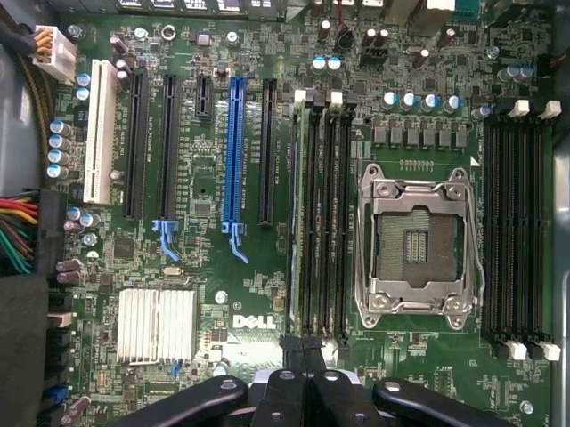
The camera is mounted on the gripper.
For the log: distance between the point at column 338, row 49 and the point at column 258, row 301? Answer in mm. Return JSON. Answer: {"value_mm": 171}
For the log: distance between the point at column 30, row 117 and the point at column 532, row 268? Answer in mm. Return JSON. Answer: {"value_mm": 329}
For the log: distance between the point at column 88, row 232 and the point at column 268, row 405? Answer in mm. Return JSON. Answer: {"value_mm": 185}
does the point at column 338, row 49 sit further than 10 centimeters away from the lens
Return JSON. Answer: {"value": true}
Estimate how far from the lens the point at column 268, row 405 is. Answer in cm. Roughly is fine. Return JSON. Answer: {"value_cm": 8}
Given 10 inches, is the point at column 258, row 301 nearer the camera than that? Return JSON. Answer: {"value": true}
